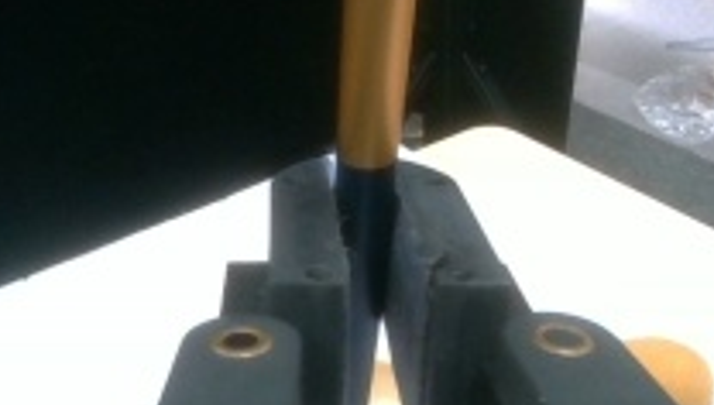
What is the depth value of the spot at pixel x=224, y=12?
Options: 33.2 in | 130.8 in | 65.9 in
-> 33.2 in
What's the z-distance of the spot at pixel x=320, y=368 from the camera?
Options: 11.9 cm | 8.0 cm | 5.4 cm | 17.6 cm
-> 8.0 cm
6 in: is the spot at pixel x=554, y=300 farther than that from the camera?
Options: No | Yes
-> Yes
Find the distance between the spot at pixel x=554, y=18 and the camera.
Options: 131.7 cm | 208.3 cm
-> 131.7 cm
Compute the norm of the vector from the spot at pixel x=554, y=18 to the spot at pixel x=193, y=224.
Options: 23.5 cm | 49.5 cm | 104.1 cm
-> 104.1 cm
